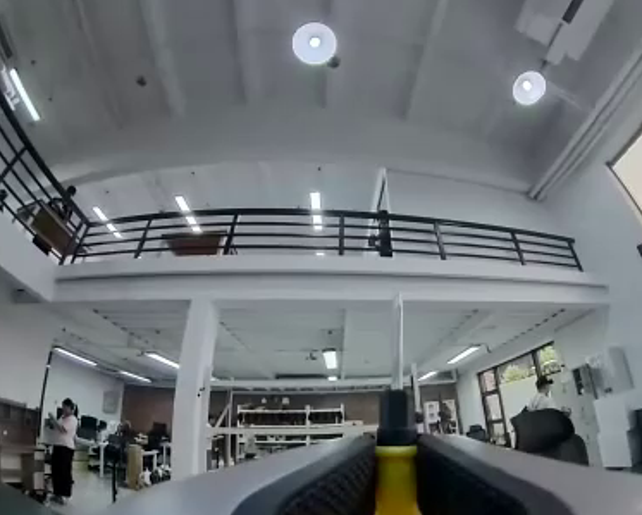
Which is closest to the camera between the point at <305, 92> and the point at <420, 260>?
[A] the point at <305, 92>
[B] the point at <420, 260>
B
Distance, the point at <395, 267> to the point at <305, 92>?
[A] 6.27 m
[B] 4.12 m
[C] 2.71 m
B
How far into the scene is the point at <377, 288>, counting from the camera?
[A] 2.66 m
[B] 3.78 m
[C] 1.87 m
A
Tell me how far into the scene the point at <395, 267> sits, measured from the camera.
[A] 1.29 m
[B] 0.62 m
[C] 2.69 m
C
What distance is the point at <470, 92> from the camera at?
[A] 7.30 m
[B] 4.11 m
B
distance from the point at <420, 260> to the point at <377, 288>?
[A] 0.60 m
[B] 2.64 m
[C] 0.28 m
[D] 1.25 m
A
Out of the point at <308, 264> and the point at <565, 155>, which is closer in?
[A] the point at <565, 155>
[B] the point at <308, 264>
B
